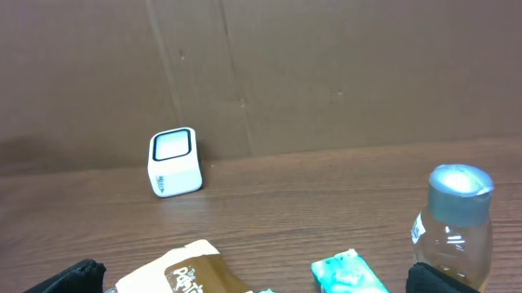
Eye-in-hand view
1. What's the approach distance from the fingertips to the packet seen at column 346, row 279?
In the gripper's forward direction, the gap from the tips to the packet seen at column 346, row 279 measures 142 millimeters.
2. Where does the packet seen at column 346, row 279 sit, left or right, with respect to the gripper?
Measured against the claw, the packet seen at column 346, row 279 lies right.
